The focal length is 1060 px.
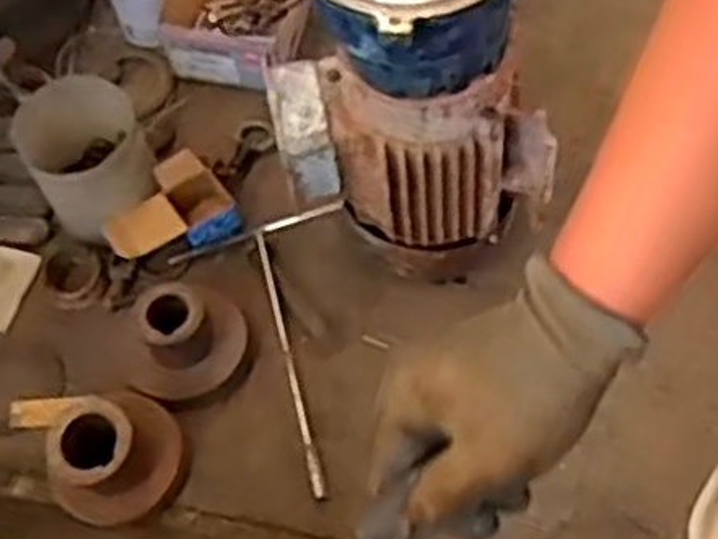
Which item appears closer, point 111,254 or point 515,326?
point 515,326

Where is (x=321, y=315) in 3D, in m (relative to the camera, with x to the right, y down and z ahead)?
(-0.035, 0.046, 1.063)

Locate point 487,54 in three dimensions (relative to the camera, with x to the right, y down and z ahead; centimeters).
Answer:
(9.9, -16.4, 80.9)

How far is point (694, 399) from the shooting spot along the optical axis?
3.219 feet

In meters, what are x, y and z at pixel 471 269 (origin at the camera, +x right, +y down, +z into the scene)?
(0.114, 0.000, 1.057)

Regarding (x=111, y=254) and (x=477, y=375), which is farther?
(x=111, y=254)

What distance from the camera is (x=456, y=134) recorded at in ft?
2.801

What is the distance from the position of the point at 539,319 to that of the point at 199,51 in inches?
31.63

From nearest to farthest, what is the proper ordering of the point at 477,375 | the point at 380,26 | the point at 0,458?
1. the point at 477,375
2. the point at 380,26
3. the point at 0,458

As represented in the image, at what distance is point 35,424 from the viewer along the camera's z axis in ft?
3.420

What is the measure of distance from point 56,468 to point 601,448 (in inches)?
18.87

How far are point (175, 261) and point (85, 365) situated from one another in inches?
5.30

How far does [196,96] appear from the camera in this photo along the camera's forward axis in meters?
1.236

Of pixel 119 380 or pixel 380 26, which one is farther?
pixel 119 380

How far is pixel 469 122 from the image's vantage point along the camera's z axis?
33.44 inches

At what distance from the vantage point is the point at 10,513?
1.005 m

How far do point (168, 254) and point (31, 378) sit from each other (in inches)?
7.00

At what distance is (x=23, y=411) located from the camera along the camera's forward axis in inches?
41.28

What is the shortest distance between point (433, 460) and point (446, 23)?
1.167 feet

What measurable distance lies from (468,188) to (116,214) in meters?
0.361

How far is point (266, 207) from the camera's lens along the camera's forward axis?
3.649 ft

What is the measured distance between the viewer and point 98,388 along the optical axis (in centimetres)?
106.2

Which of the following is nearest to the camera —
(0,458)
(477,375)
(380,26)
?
(477,375)
